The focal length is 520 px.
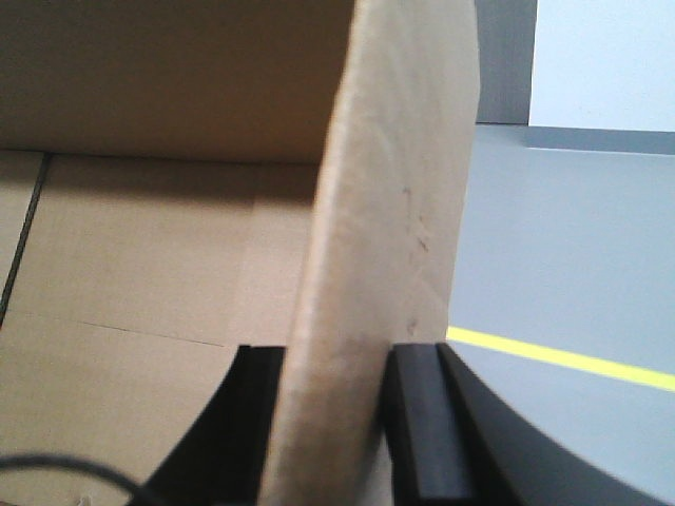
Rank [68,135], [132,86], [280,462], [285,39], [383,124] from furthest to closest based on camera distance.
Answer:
[68,135]
[132,86]
[285,39]
[383,124]
[280,462]

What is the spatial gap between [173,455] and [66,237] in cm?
37.0

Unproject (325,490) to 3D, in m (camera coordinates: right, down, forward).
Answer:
(-0.002, 0.041, 0.085)

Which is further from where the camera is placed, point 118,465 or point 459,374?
point 118,465

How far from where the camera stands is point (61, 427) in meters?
0.362

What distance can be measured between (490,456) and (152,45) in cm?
23.8

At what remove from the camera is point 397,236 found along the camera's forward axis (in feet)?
0.400

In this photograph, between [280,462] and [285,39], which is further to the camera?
[285,39]

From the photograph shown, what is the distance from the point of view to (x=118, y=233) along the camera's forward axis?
393 mm

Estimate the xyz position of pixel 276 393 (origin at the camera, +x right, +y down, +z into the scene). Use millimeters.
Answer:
(-10, 28, 92)

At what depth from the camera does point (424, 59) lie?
0.133 metres

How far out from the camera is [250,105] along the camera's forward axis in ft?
0.949

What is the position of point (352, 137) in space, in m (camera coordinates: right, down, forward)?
(0.003, -0.018, 0.094)

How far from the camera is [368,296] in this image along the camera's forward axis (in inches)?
3.96

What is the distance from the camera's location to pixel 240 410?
0.303ft

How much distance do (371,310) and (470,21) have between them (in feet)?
0.472

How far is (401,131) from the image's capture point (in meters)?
0.119

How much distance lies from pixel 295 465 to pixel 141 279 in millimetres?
325

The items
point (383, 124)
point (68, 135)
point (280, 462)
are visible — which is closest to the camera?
point (280, 462)

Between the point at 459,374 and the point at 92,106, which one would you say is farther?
the point at 92,106

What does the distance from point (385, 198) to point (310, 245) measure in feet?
0.089

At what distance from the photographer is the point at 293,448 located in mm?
80

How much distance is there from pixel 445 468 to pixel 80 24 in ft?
0.801
